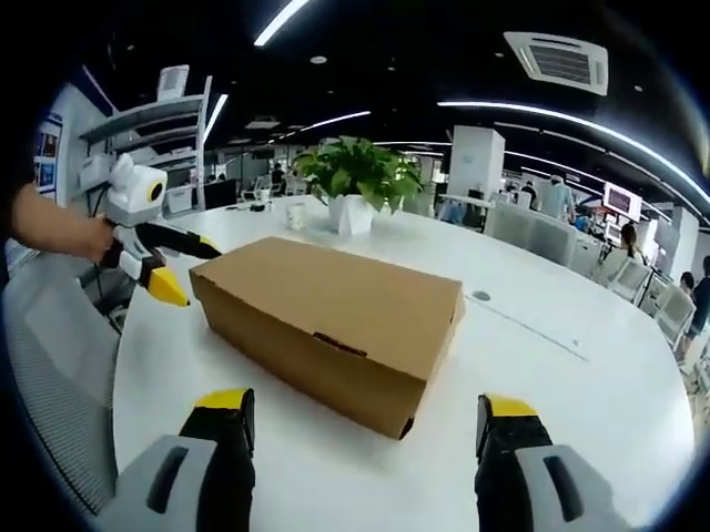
the white smooth pot near (x=351, y=214) z-depth (metres) = 0.671
less depth (pixel (x=453, y=354) vs pixel (x=227, y=358)) = pixel (x=227, y=358)
pixel (x=514, y=248) z distance from camera (metres) = 0.786
